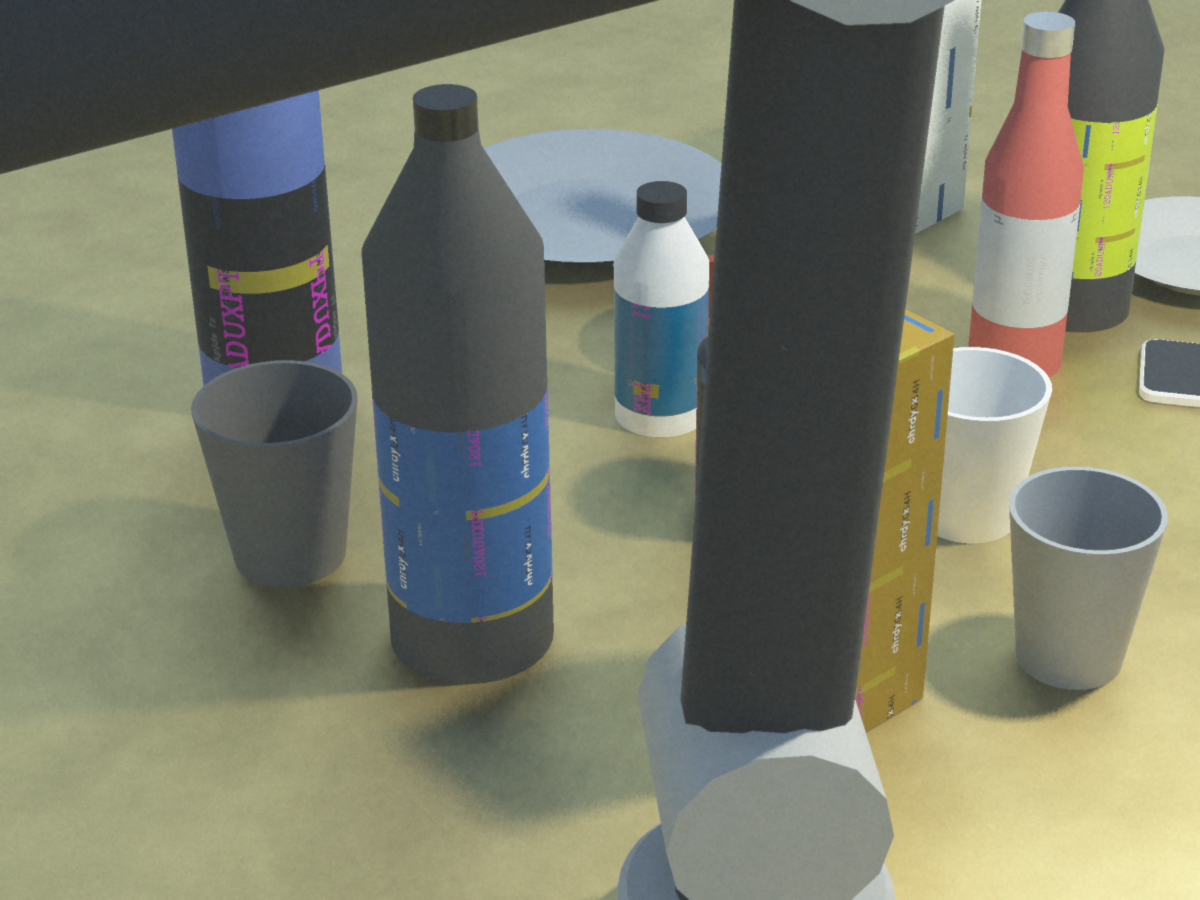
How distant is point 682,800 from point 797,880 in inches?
2.57

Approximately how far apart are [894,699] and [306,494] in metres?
0.33

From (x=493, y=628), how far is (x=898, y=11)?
51.1cm

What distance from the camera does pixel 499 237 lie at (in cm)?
104.3

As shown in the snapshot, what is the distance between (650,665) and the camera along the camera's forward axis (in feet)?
3.18

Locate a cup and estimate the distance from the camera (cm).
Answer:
[1075, 586], 110.7 cm

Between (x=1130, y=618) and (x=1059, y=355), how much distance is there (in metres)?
0.32

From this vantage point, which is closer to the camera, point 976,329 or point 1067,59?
point 1067,59

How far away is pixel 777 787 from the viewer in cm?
88.7

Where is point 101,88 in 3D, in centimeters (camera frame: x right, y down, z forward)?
(-15.6, -11.3, 69.5)

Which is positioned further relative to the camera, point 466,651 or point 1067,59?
point 1067,59

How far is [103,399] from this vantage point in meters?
1.41

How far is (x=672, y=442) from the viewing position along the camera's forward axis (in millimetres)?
1358

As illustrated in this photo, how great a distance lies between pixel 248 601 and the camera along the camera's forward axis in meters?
1.22

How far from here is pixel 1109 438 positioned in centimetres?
135.7

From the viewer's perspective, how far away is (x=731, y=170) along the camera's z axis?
78.5 centimetres

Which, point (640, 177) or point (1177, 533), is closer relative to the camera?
point (1177, 533)

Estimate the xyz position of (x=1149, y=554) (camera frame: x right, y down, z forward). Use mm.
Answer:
(273, 52, 1106)
